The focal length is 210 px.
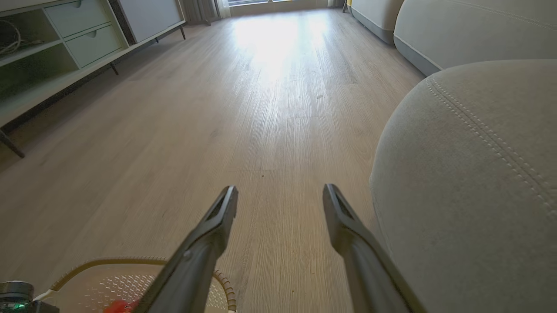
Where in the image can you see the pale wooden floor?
(261, 108)

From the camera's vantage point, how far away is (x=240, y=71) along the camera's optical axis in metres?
1.345

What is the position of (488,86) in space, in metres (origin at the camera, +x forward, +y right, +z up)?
(0.223, 0.226, 0.075)

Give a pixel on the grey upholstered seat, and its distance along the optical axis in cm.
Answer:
[470, 174], 18.7 cm

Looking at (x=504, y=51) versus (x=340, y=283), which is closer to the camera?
(x=340, y=283)

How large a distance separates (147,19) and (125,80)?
52.7cm

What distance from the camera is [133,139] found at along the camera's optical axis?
2.904 feet

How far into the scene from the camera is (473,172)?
18.5 centimetres

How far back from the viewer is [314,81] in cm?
112.9

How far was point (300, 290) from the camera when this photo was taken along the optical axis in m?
0.414

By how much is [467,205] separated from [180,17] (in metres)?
2.595

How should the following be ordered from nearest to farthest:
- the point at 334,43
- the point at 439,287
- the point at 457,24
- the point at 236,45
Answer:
1. the point at 439,287
2. the point at 457,24
3. the point at 334,43
4. the point at 236,45

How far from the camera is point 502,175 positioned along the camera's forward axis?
163mm

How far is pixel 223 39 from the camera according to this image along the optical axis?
2.034 meters

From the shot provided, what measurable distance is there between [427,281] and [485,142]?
0.155 metres

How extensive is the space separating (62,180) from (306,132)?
35.16 inches

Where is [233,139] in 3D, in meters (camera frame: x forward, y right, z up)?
(0.817, -0.170, 0.063)

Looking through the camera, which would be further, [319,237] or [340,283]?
[319,237]

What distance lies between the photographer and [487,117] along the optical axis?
0.197m
